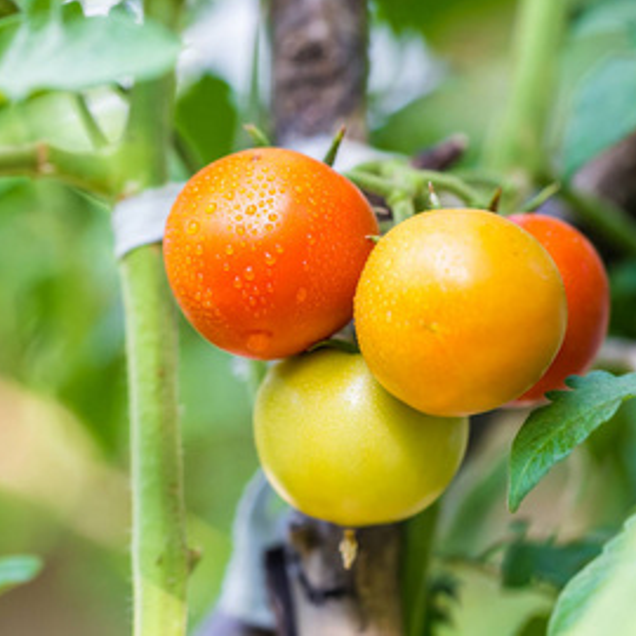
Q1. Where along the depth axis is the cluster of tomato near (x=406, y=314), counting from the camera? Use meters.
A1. 0.365 m or so.

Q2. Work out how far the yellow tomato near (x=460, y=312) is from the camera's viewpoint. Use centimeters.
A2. 36.1 cm from the camera.

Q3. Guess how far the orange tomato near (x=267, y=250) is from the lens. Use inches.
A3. 15.0 in, roughly.

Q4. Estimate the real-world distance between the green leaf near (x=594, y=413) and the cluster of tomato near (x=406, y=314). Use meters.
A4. Roughly 0.054 m.

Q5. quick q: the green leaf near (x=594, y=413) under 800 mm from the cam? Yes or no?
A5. Yes

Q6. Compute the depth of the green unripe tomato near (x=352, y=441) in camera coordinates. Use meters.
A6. It's roughly 0.390 m from the lens.

